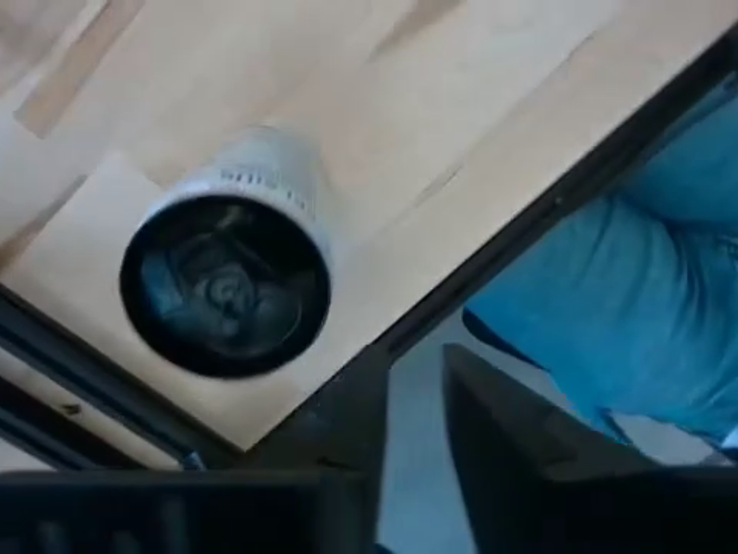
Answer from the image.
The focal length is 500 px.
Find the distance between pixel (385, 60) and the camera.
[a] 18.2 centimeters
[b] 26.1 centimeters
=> b
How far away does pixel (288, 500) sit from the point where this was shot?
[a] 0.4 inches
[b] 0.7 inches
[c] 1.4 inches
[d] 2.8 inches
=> c
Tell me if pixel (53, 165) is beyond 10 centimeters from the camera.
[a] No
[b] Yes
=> b
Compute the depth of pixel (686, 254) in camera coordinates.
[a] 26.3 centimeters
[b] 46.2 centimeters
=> b
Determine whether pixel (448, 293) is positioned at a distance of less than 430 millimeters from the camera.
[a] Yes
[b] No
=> a
